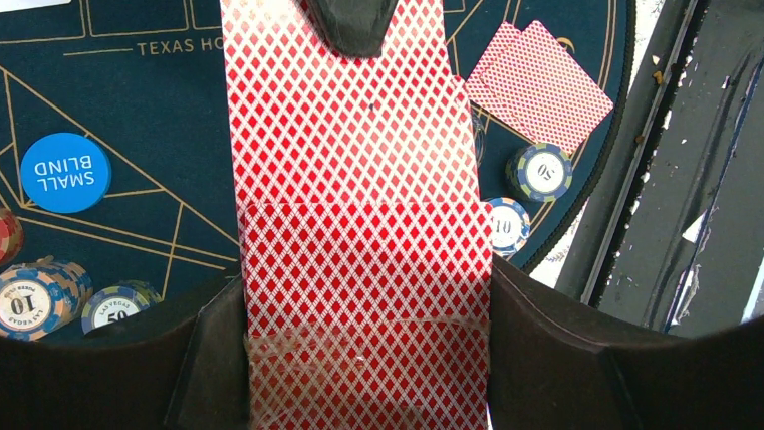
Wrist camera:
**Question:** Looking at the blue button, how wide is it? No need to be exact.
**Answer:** Approx. 5 cm

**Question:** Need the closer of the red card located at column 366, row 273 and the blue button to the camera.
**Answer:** The red card

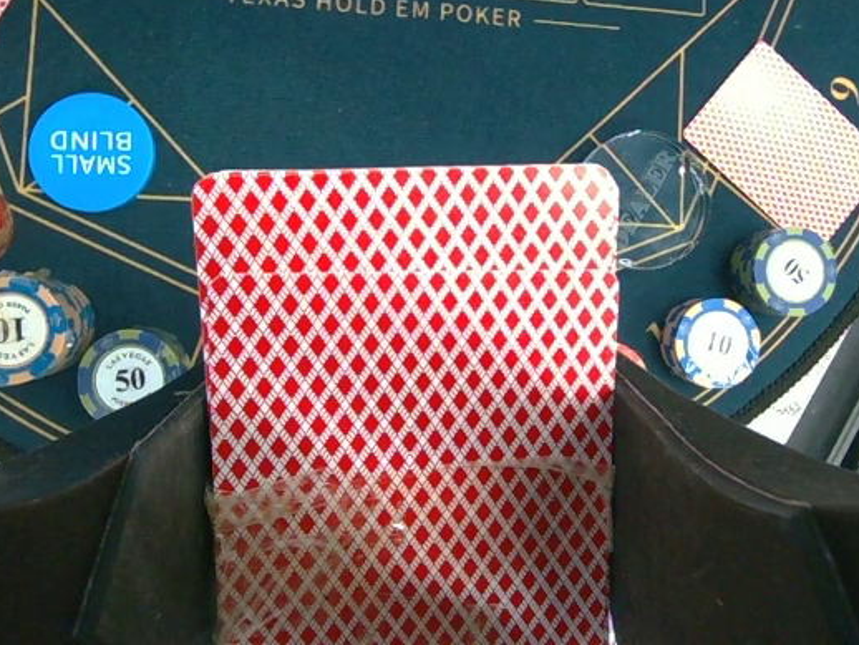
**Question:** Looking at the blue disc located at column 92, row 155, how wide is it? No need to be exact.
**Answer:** Approx. 5 cm

